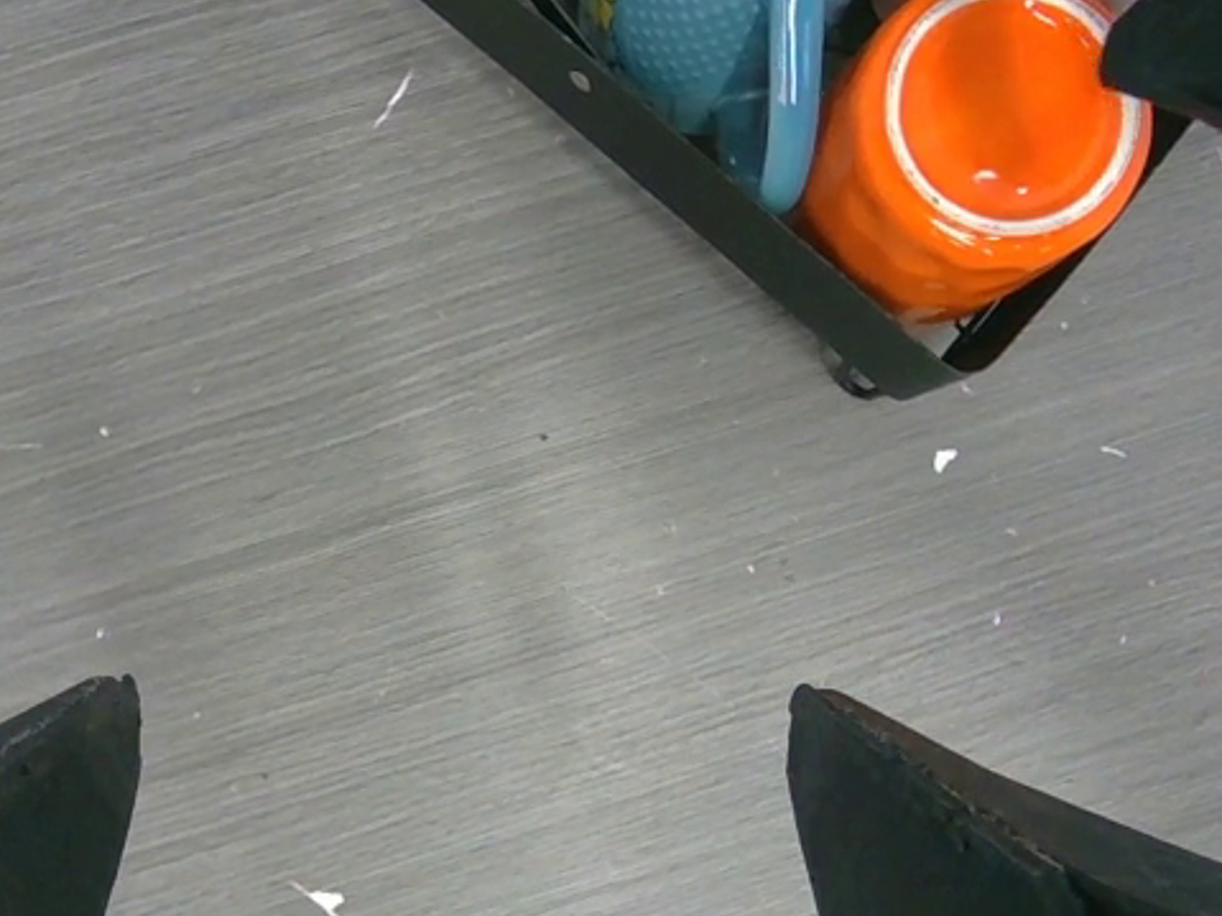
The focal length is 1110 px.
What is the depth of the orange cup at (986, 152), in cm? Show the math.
Actual span ≈ 8.0 cm
Opposite edges: (873, 38), (1080, 246)
Span in pixels = √((1080 - 873)² + (246 - 38)²) = 293 px
Distance from the camera = focal length × actual span / span in pixels = 1110 × 8.0 / 293 = 30.3 cm
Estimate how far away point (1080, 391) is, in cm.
41.1
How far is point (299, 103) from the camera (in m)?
0.399
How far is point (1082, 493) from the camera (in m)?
0.412
